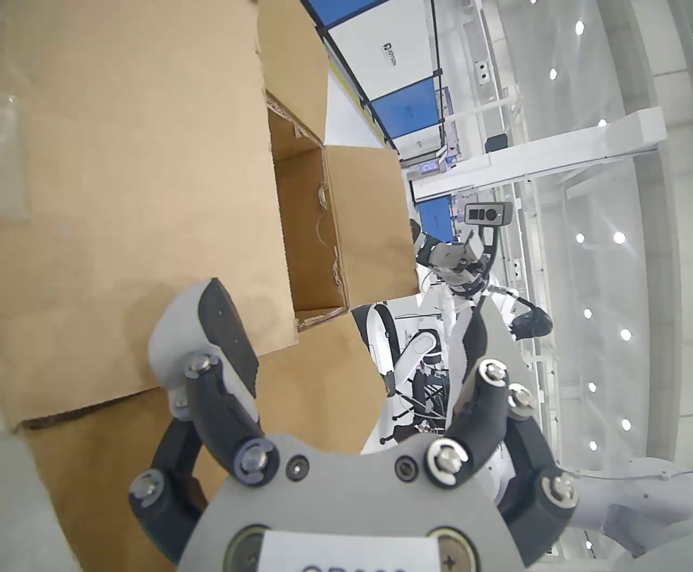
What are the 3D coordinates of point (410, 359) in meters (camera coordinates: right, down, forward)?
(0.426, 0.548, 1.914)

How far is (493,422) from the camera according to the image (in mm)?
69

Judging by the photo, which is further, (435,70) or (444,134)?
(444,134)

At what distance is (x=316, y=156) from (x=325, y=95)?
82 millimetres

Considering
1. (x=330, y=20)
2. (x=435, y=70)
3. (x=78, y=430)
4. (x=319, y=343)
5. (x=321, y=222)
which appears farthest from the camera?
(x=435, y=70)

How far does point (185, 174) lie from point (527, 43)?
849.6 centimetres

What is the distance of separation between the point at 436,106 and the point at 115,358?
5.09 meters

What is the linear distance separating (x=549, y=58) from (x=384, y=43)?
17.923ft

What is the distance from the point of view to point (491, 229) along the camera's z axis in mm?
411

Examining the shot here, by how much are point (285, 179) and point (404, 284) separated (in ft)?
0.77

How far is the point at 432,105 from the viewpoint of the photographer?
4.01 metres

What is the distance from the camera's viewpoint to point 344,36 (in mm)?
2481

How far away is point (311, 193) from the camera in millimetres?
364

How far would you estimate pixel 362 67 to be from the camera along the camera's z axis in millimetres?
2962

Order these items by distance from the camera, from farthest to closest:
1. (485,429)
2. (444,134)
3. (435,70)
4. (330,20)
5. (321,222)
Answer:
1. (444,134)
2. (435,70)
3. (330,20)
4. (321,222)
5. (485,429)

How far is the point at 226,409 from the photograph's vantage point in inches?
2.76

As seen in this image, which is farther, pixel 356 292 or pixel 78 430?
pixel 356 292

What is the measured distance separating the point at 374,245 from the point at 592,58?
8.16m

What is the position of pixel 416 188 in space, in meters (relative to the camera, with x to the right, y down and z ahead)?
(1.660, -2.548, 6.756)

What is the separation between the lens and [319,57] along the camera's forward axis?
1.051ft

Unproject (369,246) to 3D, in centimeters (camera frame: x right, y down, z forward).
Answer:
(2.4, -5.8, 37.7)

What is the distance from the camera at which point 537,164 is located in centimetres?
540.7

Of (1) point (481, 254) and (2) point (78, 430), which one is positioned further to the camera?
(1) point (481, 254)
